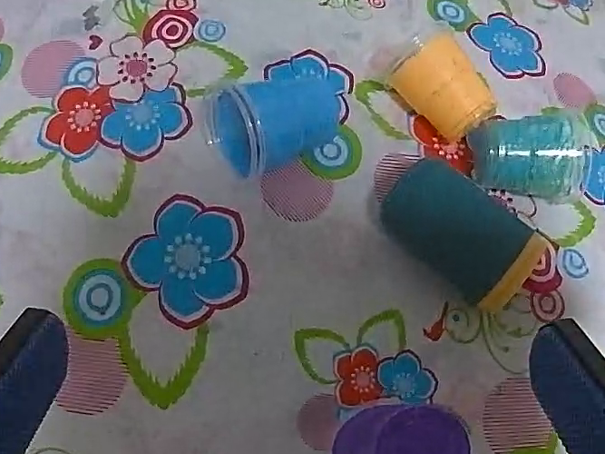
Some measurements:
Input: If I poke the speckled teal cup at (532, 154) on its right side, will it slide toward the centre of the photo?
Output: yes
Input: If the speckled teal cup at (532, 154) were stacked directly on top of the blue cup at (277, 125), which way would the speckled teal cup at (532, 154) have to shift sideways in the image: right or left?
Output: left
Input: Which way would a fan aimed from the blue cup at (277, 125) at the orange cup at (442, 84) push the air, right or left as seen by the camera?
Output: right
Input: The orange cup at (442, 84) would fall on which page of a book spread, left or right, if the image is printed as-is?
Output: right
